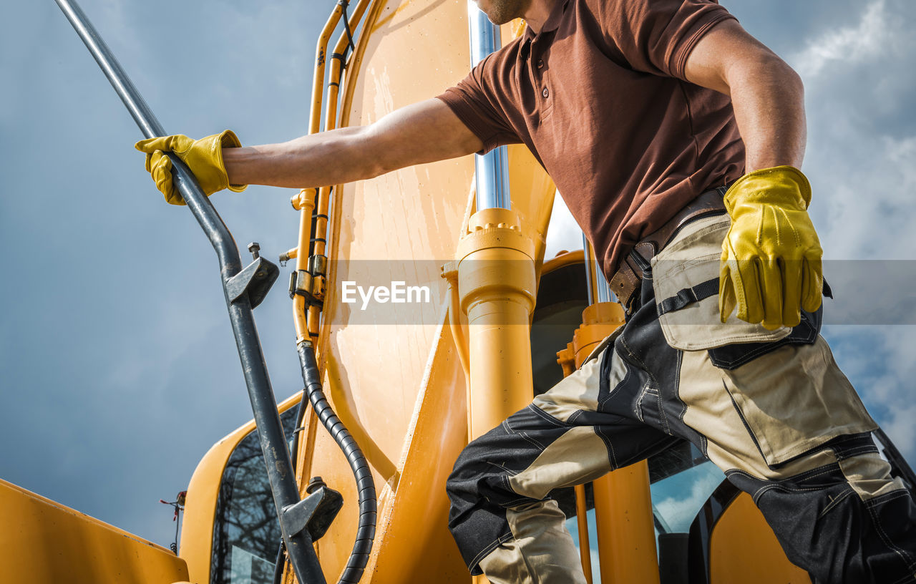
**Question:** Estimate the real-world distance between the glove cuff near column 771, row 189 and the yellow leather glove near column 771, row 249. Answer in m. No need to be exact. Digits only.
**Answer:** 0.1

**Question:** What's the 3D distance the surface at column 822, row 474 to the surface at column 465, row 487? Answer in m. No need to be exact. Digits only.
**Answer:** 0.7

**Question:** Can you measure the cargo pocket on pants near column 795, row 400 to the surface at column 742, row 278? Answer in m. No need to be exact. Digits only.
**Answer:** 0.2

